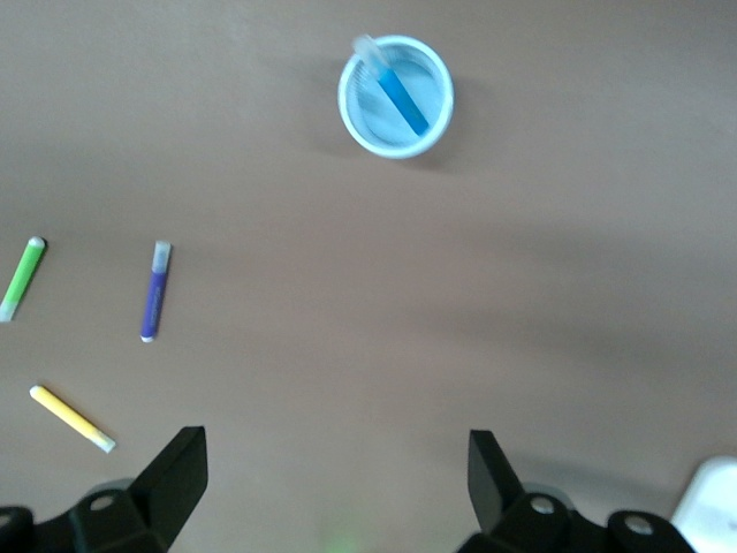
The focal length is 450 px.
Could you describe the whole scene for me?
A robot gripper's two black fingers reach in from the bottom over a plain greyish-brown surface. Green, dark blue and yellow markers lie scattered on the left, while another blue marker rests in a round light-blue cup near the top. Part of a white object shows in the lower right corner.
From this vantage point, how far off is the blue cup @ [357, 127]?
386 millimetres.
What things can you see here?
There are several colored markers, a round light-blue cup, a white object at the edge and two black gripper fingers on a plain surface.
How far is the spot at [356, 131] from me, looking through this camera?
368 millimetres.
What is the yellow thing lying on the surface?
A yellow marker
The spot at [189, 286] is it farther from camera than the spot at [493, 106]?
Yes.
